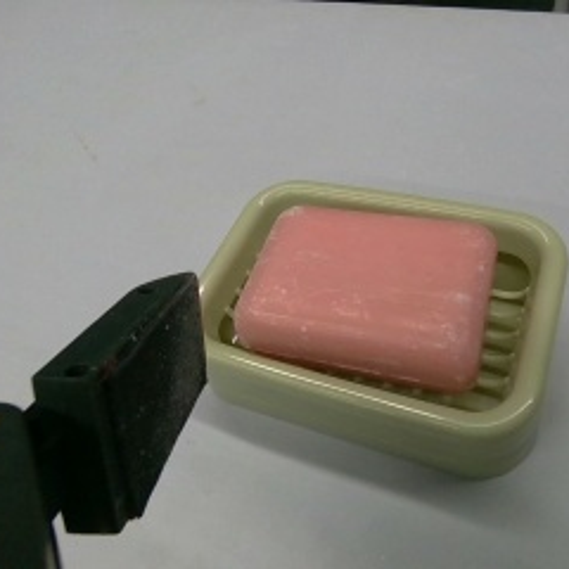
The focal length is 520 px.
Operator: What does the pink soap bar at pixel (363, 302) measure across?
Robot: Approximately 5.1 centimeters
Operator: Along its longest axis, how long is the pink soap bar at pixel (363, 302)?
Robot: Approximately 7.3 centimeters
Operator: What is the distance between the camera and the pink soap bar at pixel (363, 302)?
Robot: Approximately 15.3 centimeters
